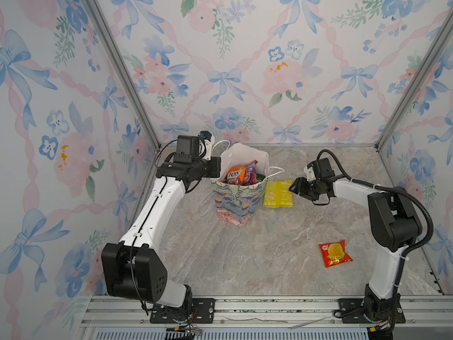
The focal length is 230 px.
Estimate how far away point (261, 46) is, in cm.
89.4
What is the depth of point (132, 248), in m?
0.425
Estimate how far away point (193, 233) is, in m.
0.926
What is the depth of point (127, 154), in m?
1.003
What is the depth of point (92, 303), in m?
0.776
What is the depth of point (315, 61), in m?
0.936
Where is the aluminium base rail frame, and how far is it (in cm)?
(238, 320), 73.9 cm
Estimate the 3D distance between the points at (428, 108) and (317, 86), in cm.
44.3
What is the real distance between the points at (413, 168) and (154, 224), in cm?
105.6
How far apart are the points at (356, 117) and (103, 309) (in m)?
1.286
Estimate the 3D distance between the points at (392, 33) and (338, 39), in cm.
19.2
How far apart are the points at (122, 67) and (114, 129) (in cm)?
24.5
